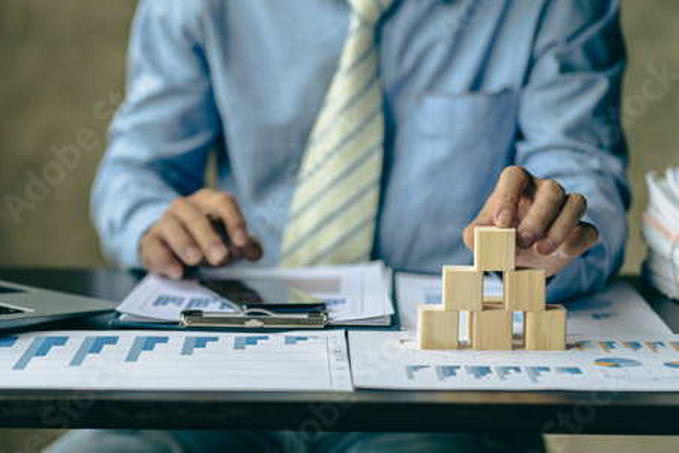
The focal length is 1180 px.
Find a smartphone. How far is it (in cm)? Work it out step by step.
Pixel: (264, 294)
Edge pixels: (200, 283), (325, 306)
Size in the image = sqrt((325 - 200)^2 + (306 - 283)^2) = 127 px
Real size: about 10.7 cm
Depth = focal length * real size / size in the image = 1180 * 10.7 / 127 = 99.4 cm
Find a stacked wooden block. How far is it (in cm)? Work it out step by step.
Pixel: (493, 307)
Edge pixels: (417, 307), (563, 307)
Size in the image = 563 - 417 = 146 px
Real size: about 10.9 cm
Depth = focal length * real size / size in the image = 1180 * 10.9 / 146 = 88.1 cm
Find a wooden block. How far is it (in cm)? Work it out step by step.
Pixel: (496, 249)
Edge pixels: (491, 226), (499, 270)
Size in the image = sqrt((499 - 491)^2 + (270 - 226)^2) = 45 px
Real size: about 3.3 cm
Depth = focal length * real size / size in the image = 1180 * 3.3 / 45 = 86.5 cm
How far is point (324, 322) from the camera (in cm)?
93.2
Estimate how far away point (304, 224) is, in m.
1.244
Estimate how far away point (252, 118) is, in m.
1.325
